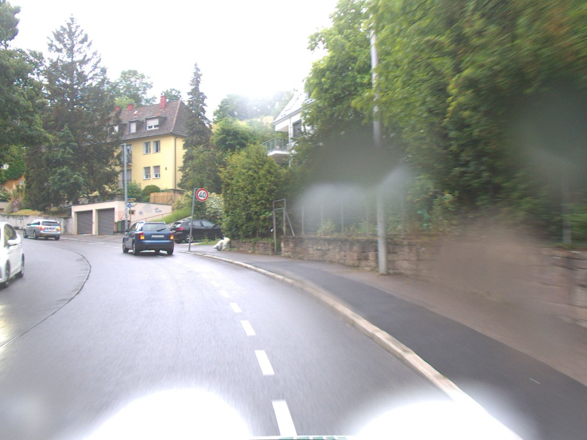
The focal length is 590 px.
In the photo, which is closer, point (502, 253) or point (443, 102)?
point (502, 253)

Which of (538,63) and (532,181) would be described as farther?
(532,181)

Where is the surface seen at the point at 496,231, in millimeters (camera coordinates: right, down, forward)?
(3275, 180, 9535)

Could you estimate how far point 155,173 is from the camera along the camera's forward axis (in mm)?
68401

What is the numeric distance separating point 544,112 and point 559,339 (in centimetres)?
336

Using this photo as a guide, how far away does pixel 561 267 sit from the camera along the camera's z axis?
7.83 metres

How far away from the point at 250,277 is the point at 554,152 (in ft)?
30.5

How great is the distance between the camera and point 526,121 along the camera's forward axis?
9206 mm

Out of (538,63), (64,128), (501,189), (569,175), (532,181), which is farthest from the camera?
(64,128)

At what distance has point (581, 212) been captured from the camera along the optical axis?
733 centimetres

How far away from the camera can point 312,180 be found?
25335 millimetres

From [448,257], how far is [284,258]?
1042cm

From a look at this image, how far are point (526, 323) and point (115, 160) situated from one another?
211ft

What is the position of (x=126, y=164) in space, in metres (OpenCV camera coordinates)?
(-19.75, -6.20, 69.90)

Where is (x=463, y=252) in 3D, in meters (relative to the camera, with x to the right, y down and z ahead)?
(3.06, 0.56, 10.66)

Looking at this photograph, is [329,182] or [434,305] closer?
[434,305]

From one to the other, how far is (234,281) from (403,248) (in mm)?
4281

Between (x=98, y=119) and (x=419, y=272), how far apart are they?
60606 millimetres

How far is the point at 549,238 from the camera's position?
8610mm

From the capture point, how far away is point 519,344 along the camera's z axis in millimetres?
6616

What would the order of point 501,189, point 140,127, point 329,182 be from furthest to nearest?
point 140,127 > point 329,182 > point 501,189

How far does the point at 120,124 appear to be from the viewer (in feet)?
215

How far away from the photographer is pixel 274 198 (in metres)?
24.7
